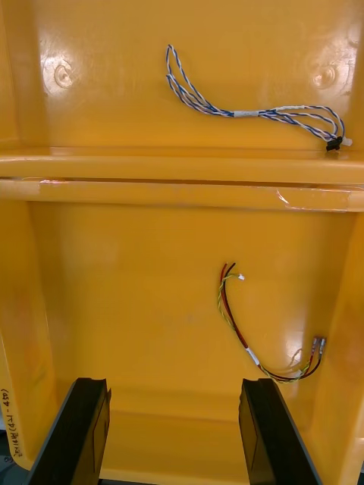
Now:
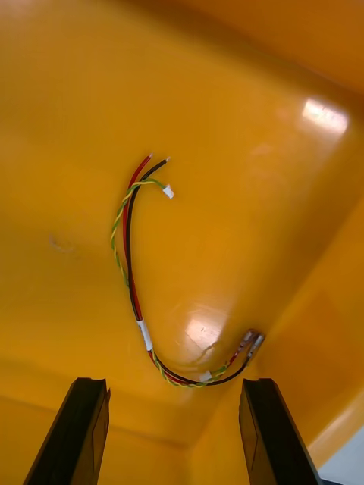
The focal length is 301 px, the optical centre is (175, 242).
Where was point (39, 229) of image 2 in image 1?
[181, 313]
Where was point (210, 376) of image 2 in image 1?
[301, 372]
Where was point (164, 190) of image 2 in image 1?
[239, 277]
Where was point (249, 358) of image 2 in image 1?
[321, 354]
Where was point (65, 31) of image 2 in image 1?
[174, 226]
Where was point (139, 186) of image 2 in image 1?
[225, 280]
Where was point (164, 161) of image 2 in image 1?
[234, 263]
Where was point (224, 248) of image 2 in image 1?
[281, 295]
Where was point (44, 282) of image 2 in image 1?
[189, 340]
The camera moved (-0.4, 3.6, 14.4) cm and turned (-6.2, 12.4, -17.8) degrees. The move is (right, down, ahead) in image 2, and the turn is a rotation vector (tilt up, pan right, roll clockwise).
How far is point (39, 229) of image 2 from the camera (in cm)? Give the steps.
In image 1: (181, 313)
Lens distortion: small
With the camera's turn undone = (181, 313) rotated by (6.2, -12.4, 17.8) degrees = (99, 269)
Parallax in x = 99 − 39 = 60 px
Pixels from centre = 99 − 175 = -76 px
Depth = (focal length × move right − pixels from centre × move ahead) / parallax = (301 × (-0.4) − (-76) × 14.4) / 60 = (-120.4 − (-1094.4)) / 60 = 974 / 60 = 16.2 cm
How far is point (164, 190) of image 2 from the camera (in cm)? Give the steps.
In image 1: (239, 277)
Lens distortion: small
With the camera's turn undone = (239, 277) rotated by (6.2, -12.4, 17.8) degrees = (165, 252)
Parallax in y = 252 − 190 = 62 px
Pixels from centre = 252 − 242 = 10 px
Depth = (focal length × move down − pixels from centre × move ahead) / parallax = (301 × 3.6 − 10 × 14.4) / 62 = (1083.6 − 144) / 62 = 939.6 / 62 = 15.2 cm
